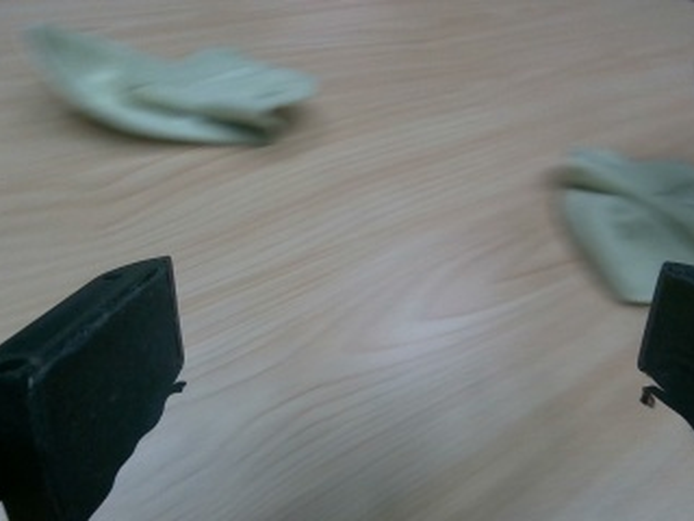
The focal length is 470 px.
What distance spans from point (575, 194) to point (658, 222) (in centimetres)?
3.9

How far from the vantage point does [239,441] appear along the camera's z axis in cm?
13.4

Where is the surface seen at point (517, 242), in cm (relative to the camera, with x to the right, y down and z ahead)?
(7.4, -0.8, 20.0)

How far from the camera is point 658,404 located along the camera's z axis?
151 millimetres

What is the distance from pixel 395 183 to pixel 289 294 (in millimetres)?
82

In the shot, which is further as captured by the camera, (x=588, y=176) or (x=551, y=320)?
(x=588, y=176)

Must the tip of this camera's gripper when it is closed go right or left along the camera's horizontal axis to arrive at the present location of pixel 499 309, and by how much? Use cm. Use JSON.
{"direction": "right", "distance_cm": 4.3}

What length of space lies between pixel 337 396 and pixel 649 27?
468mm

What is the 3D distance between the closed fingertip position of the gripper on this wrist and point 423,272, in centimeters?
7.3

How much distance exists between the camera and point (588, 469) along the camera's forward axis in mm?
135

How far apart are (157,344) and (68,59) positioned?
0.205 meters

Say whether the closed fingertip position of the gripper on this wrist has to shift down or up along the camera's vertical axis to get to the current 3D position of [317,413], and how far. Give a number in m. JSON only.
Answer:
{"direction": "down", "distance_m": 0.038}

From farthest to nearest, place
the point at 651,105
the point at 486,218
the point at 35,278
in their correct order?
the point at 651,105, the point at 486,218, the point at 35,278

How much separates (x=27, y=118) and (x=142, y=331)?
0.212 m

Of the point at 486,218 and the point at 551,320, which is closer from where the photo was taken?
the point at 551,320

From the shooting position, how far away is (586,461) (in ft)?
0.448

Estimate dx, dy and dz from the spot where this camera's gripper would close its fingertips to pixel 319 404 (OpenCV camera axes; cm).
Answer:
(-2.2, 3.6, 3.0)

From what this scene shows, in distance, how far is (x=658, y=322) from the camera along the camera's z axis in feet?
0.272

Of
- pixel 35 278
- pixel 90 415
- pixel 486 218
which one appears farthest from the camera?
pixel 486 218

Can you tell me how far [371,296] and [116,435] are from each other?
11.3 cm

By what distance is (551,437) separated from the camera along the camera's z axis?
0.463 ft

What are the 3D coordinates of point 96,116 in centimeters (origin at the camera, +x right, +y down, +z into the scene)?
(-11.3, -6.6, 21.8)

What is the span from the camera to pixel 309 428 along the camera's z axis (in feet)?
0.452

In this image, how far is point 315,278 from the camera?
17.7cm

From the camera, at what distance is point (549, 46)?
357mm

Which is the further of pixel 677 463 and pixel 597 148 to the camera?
pixel 597 148

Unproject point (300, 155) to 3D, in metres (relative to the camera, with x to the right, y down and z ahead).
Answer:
(-0.022, -0.051, 0.230)
